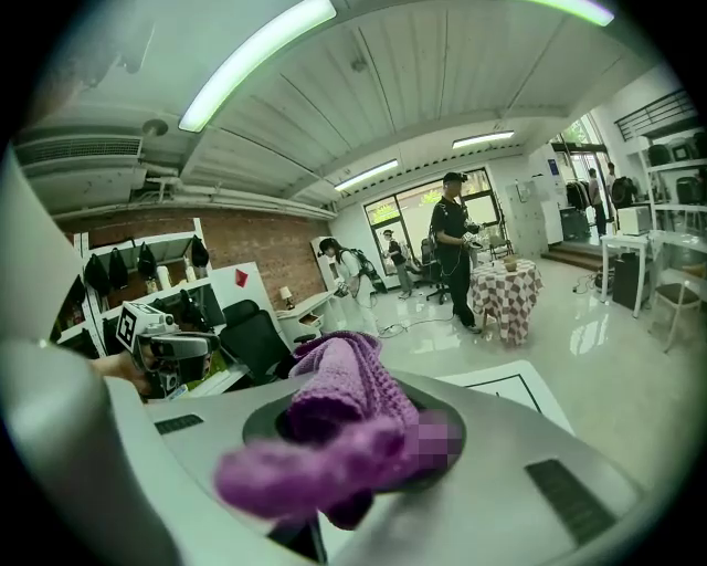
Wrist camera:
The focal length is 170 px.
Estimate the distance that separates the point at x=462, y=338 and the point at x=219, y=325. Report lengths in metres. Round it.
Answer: 2.6
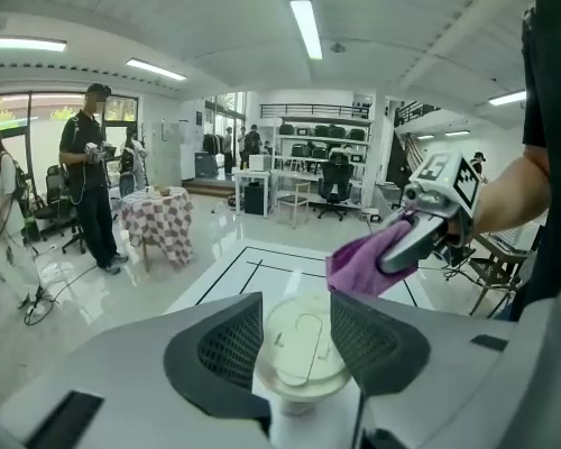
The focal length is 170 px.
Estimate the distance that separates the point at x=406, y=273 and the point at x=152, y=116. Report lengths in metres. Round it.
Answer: 5.3
